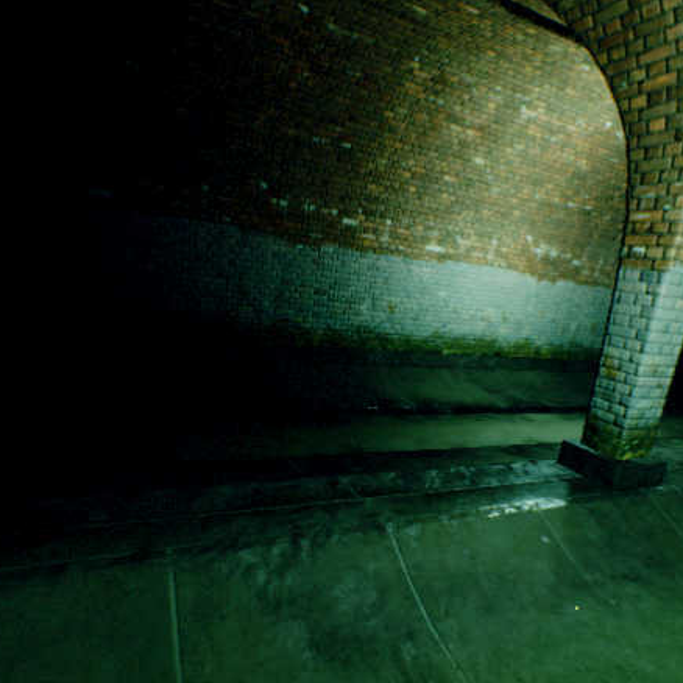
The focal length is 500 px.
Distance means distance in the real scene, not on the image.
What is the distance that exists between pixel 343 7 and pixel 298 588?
605cm

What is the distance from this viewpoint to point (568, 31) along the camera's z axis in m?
5.79

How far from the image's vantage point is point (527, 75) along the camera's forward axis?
6.97 metres

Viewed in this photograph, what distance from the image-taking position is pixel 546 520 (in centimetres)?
337

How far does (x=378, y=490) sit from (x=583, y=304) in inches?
338

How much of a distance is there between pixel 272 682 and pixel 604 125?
349 inches

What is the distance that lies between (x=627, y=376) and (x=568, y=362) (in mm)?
6787

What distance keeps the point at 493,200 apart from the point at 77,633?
8.50 meters

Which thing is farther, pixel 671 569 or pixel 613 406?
pixel 613 406

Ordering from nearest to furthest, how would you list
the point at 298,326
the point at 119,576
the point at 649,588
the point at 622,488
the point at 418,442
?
the point at 119,576, the point at 649,588, the point at 622,488, the point at 418,442, the point at 298,326

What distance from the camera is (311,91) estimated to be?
6.91m

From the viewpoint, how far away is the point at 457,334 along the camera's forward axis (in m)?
9.21

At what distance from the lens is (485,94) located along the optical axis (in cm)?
728

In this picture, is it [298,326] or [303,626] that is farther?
[298,326]

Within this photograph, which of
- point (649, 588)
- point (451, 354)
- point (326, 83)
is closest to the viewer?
point (649, 588)

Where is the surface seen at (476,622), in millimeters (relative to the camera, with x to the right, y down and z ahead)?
(747, 1558, 2548)

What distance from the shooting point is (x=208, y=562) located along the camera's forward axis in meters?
2.49

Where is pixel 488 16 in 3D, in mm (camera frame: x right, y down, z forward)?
(1582, -3380, 5593)

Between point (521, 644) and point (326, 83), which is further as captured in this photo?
point (326, 83)

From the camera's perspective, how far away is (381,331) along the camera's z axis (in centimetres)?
859

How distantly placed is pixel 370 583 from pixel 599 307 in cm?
977

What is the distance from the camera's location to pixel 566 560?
10.2 ft

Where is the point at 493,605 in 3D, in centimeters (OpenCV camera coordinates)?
(88, 154, 268)
